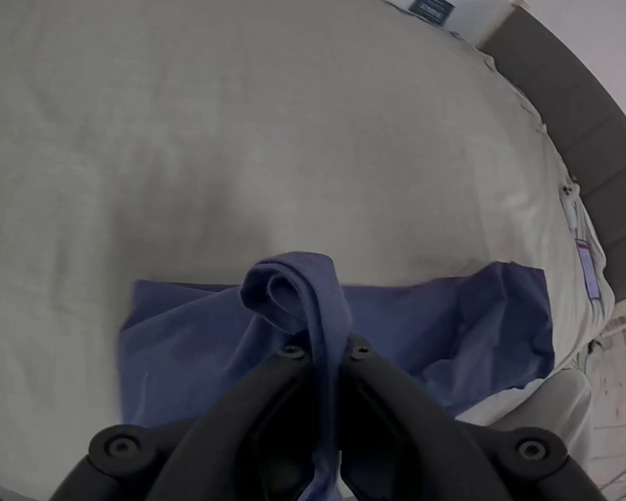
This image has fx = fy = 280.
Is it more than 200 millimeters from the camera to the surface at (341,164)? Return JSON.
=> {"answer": true}
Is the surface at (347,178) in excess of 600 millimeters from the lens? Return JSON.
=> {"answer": false}
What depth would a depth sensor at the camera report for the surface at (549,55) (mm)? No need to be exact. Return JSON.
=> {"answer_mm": 574}
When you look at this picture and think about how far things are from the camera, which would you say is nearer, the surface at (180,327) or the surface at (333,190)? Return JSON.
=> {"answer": "surface at (180,327)"}
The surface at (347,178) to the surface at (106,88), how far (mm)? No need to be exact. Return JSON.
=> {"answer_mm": 302}
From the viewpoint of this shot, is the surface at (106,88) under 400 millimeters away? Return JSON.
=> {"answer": true}
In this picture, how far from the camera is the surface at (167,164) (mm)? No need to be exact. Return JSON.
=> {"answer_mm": 235}
